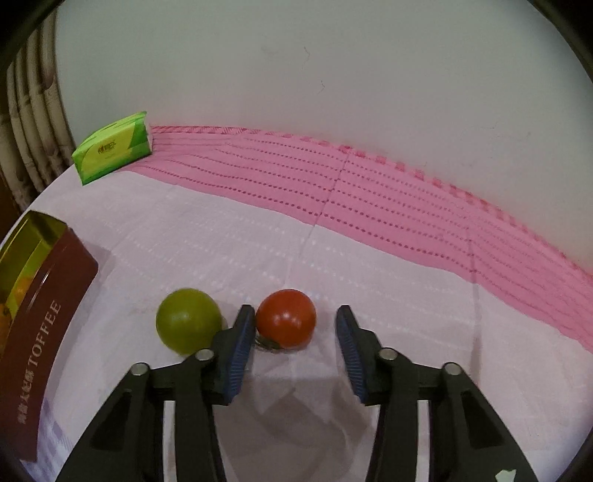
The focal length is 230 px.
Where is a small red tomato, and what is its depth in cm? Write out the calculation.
Position in the image: (286, 322)
Edge pixels: (255, 319), (316, 319)
Size in pixels = 316 - 255 = 61 px
Real size ≈ 3.0 cm
Depth = focal length × real size / size in pixels = 230 × 3.0 / 61 = 11.3 cm
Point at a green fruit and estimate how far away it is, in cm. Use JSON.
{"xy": [186, 325], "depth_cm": 9.5}
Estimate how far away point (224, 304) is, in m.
0.132
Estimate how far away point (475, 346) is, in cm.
11.0
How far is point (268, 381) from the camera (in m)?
0.104
